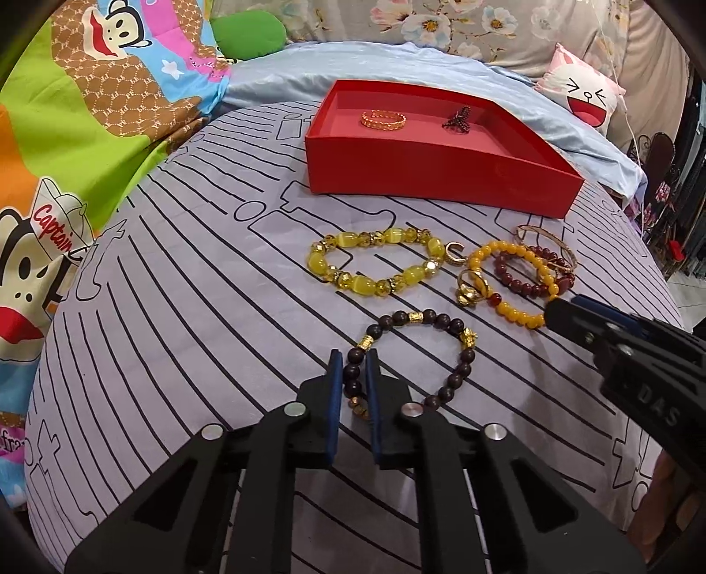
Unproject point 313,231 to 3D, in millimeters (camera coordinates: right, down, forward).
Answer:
(-27, -37, 180)

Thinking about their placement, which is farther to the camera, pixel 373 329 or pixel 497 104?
pixel 497 104

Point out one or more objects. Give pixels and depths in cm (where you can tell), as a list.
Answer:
- dark bead bracelet [445,349]
- striped sheet [198,331]: 13.4 cm

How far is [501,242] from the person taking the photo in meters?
0.169

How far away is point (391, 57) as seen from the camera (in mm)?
632

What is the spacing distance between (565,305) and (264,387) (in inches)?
6.15

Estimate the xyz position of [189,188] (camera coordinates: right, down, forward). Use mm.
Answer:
(-159, -95, 216)

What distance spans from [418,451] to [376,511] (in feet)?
0.184

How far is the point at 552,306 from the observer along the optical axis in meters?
0.117

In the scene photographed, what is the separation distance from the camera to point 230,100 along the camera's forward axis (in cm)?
40.3

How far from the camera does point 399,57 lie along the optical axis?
641 millimetres

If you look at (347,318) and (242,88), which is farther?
(242,88)

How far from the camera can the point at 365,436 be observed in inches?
4.24

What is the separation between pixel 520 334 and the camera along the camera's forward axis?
5.43 inches

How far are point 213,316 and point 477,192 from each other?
20.8cm

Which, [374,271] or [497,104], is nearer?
[374,271]

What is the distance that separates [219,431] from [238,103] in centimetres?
56.4

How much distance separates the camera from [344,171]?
185 millimetres
